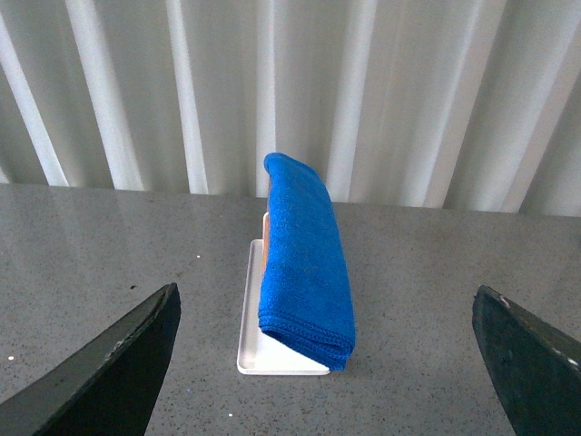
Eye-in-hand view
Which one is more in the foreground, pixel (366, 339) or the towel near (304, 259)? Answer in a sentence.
The towel near (304, 259) is nearer.
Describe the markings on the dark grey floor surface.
The surface is scattered with small light specks.
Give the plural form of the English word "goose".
The plural of "goose" is "geese".
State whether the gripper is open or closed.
It is open
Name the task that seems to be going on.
Probably picking up the blue cloth
